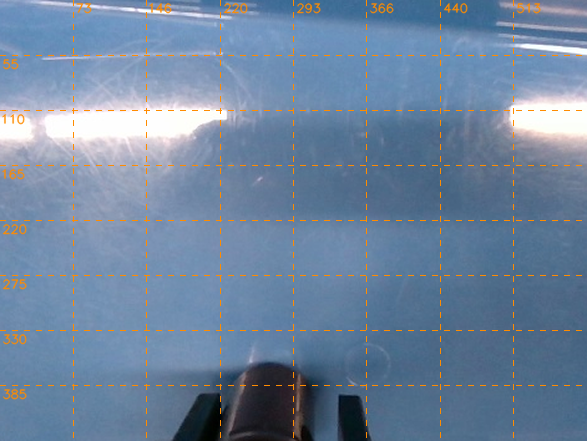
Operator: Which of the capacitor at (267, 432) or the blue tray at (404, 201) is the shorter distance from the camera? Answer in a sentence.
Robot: Pretty sure it's the capacitor.
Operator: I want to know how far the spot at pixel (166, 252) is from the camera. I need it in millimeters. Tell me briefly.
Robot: Approximately 156 mm.
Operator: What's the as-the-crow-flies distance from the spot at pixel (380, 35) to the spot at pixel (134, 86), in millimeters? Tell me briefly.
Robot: Straight line: 75 mm.
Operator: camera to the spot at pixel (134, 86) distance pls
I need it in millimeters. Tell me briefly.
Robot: Somewhere near 149 mm.
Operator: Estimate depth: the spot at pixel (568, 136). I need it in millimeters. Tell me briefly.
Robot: About 150 mm from the camera.
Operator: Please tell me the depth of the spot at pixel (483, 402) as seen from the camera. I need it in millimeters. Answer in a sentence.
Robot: It's roughly 163 mm from the lens.
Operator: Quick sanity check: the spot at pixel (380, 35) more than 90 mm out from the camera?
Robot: Yes.
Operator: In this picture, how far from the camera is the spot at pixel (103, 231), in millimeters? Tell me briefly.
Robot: Approximately 155 mm.
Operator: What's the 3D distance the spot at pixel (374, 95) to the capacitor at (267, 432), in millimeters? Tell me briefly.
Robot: roughly 102 mm
